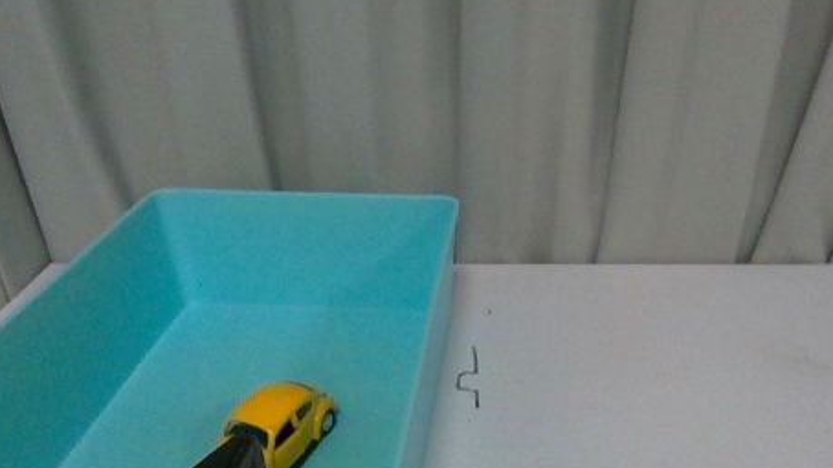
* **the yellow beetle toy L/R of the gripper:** left
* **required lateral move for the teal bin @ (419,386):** left
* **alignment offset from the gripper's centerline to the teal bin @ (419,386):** left by 1.5 inches and down by 6.3 inches
